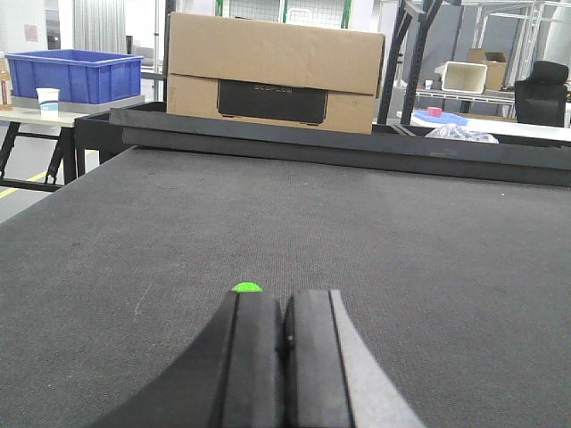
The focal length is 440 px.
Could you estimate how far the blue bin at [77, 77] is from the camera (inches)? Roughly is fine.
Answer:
58 in
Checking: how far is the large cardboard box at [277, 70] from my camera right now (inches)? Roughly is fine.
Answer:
37 in
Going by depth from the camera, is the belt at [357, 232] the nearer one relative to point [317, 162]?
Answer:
yes
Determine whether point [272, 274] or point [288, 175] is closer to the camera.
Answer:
point [272, 274]
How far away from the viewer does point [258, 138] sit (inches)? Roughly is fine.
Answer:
37 in
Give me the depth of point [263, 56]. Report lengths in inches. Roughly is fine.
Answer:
37 in
